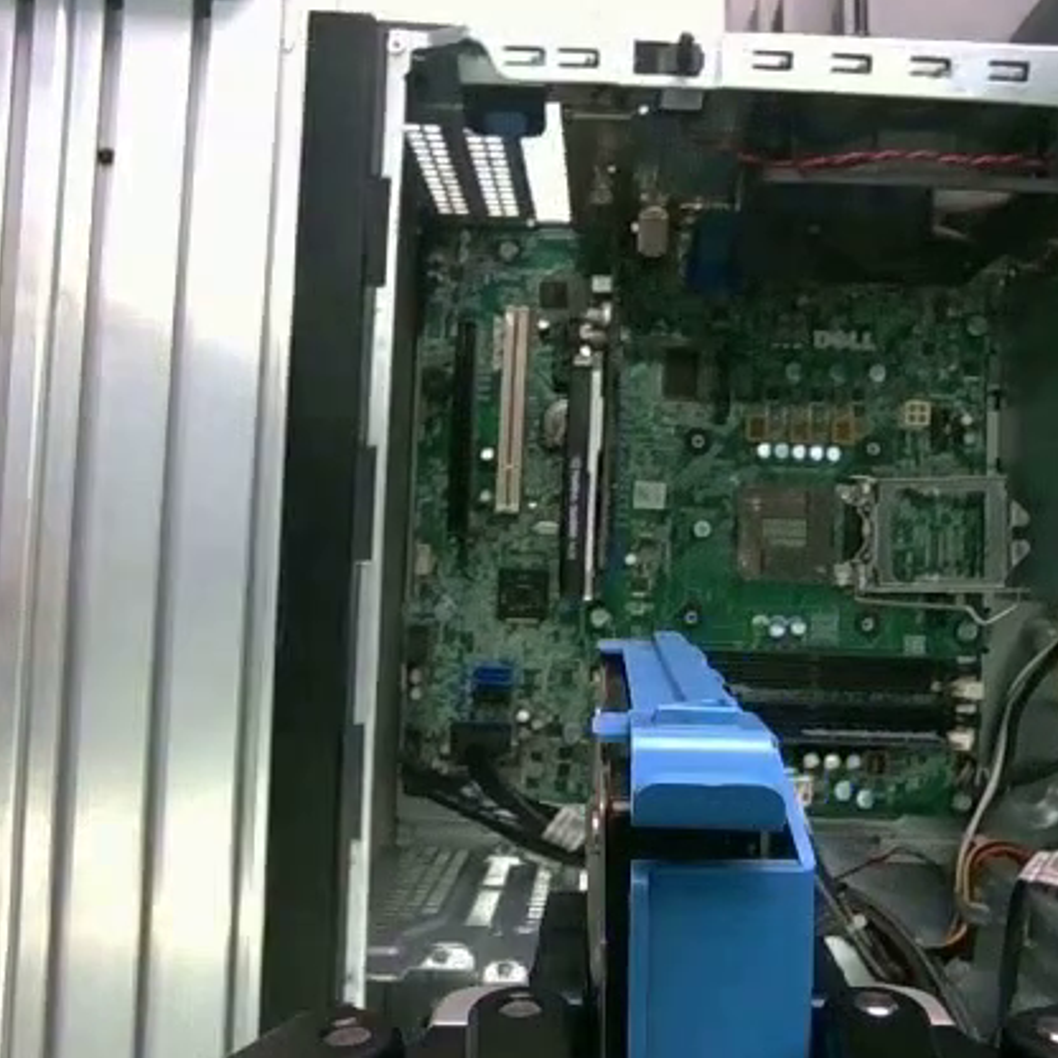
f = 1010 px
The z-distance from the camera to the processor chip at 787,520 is 17 inches.
